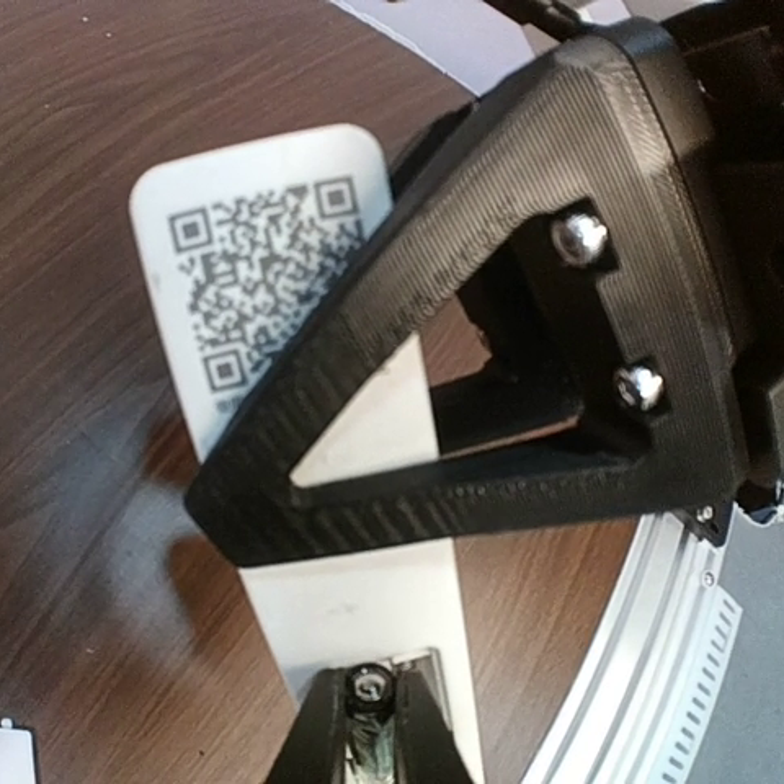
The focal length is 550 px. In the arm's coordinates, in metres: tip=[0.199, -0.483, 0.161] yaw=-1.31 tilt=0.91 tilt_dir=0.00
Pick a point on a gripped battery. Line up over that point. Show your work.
Gripped battery: pixel (363, 690)
Going straight down, the gripper lands at: (369, 694)
Gap right in the picture: about -0.003 m
Gap up in the picture: about 0.002 m
Picture right, in the arm's axes = (cos(yaw), sin(yaw)) = (cos(-1.31), sin(-1.31)) = (0.258, -0.966)
Picture up, in the arm's axes = (-sin(yaw), cos(yaw)) = (0.966, 0.258)
Move = gap right * picture right + gap up * picture up = -0.003 * (0.258, -0.966) + 0.002 * (0.966, 0.258) = (0.001, 0.003) m
New position = tip + move = (0.199, -0.483) + (0.001, 0.003) = (0.200, -0.480) m
Distance to move = sqrt(0.001^2 + 0.003^2) = 0.003 m
Lined up already (within 0.02 m)? 0.003 < 0.02, so yes
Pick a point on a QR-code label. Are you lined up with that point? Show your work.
QR-code label: pixel (268, 278)
Going straight down, the gripper lands at: (369, 694)
Gap right in the picture: about -0.029 m
Gap up in the picture: about 0.053 m
Picture right, in the arm's axes = (cos(yaw), sin(yaw)) = (cos(-1.31), sin(-1.31)) = (0.258, -0.966)
Picture up, in the arm's axes = (-sin(yaw), cos(yaw)) = (0.966, 0.258)
Move = gap right * picture right + gap up * picture up = -0.029 * (0.258, -0.966) + 0.053 * (0.966, 0.258) = (0.044, 0.042) m
New position = tip + move = (0.199, -0.483) + (0.044, 0.042) = (0.243, -0.441) m
Distance to move = sqrt(0.044^2 + 0.042^2) = 0.061 m
Lined up (within 0.02 m)? 0.061 >= 0.02, so no
